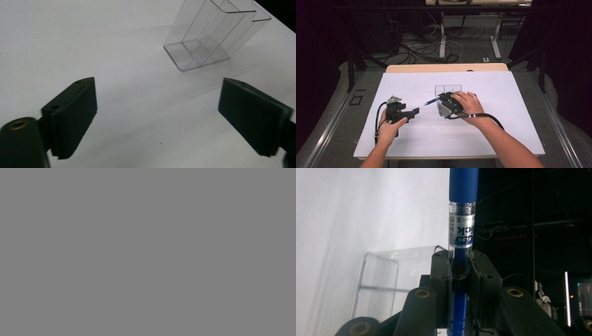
**Find the depth of the blue pen near (x=462, y=218).**
8.4 centimeters

**What is the Euclidean distance between the blue pen near (x=462, y=218) and the spot at pixel (x=346, y=191)?**
17.0 centimeters

**How far away from the viewer does the spot at pixel (x=560, y=302) sit?**
156.2 centimeters

**I'm trying to figure out how much farther back the spot at pixel (x=544, y=238) is than the spot at pixel (x=370, y=192). Any idea?**
181.0 centimeters

**What is the depth separation between the spot at pixel (x=300, y=262) and the spot at pixel (x=346, y=191), the farther of the two?**
4.3 centimeters

